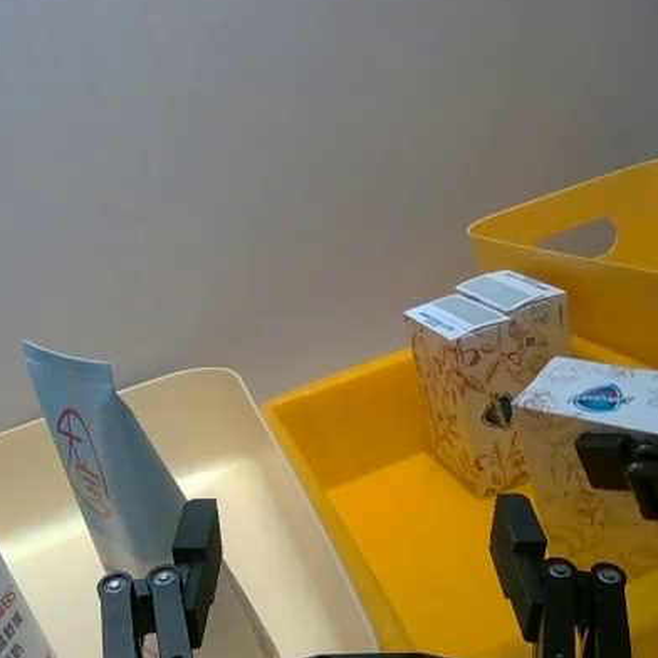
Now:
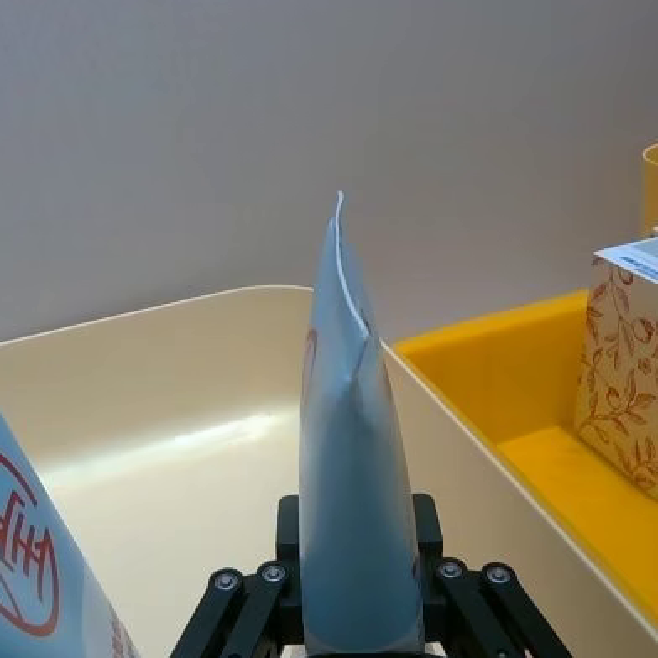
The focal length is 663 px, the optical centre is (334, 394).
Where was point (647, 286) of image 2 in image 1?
[429, 332]
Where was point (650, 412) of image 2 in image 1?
[458, 427]
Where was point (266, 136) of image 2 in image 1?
[172, 262]
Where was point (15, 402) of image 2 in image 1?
[6, 482]
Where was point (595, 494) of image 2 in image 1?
[438, 499]
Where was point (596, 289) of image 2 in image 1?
[412, 339]
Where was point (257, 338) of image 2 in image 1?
[186, 413]
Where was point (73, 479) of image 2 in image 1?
[54, 539]
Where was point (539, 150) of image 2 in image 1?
[403, 236]
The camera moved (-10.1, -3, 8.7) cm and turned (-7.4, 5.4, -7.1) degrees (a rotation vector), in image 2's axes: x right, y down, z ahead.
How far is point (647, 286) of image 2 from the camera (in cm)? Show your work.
Same point in image 1: (429, 332)
Lens distortion: small
Corrected for the turn = (429, 332) rotated by (7.4, -5.4, 7.1) degrees = (380, 254)
Parallax in x = 380 − 647 = -267 px
Pixels from centre = 380 − 334 = 46 px
Depth = (focal length × move right − pixels from centre × move ahead) / parallax = (663 × (-10.1) − 46 × 8.7) / (-267) = (-6696.3 − 400.2) / (-267) = -7096.5 / (-267) = 26.6 cm
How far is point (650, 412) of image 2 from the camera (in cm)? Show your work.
Same point in image 1: (458, 427)
Lens distortion: small
Corrected for the turn = (458, 427) rotated by (7.4, -5.4, 7.1) degrees = (395, 353)
Parallax in x = 395 − 650 = -255 px
Pixels from centre = 395 − 334 = 61 px
Depth = (focal length × move right − pixels from centre × move ahead) / parallax = (663 × (-10.1) − 61 × 8.7) / (-255) = (-6696.3 − 530.7) / (-255) = -7227 / (-255) = 28.3 cm
